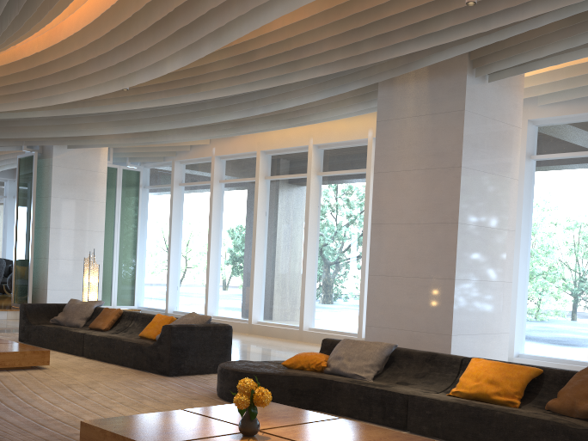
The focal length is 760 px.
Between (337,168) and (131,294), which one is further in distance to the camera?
(131,294)

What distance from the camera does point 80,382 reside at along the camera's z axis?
7.56 m

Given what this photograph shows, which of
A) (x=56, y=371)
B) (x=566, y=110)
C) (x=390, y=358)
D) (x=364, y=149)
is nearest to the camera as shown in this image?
(x=390, y=358)

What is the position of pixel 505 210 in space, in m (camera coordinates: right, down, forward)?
(2.54, -0.12, 9.23)

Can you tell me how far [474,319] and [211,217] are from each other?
7883 millimetres

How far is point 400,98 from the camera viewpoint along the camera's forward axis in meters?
9.27

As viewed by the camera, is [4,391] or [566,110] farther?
[566,110]

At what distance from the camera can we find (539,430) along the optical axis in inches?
203

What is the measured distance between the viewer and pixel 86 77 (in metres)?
10.5

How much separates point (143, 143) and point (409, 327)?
25.2ft

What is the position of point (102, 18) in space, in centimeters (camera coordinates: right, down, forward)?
(-219, -230, 896)

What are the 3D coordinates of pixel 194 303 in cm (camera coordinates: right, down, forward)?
(-212, 176, 1611)

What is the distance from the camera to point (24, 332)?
10741 millimetres

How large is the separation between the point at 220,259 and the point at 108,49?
700 cm

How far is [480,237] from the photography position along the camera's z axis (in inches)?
348

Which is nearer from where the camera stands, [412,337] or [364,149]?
[412,337]

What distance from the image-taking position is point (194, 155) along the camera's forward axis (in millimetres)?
16122

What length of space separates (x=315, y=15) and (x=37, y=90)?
4982mm

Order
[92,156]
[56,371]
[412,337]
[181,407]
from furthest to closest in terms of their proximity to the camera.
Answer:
[92,156], [412,337], [56,371], [181,407]

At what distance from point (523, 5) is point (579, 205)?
434 centimetres

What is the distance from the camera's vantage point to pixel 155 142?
14.5m

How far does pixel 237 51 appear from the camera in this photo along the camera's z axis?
9462 mm

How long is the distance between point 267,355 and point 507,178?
4.22 metres
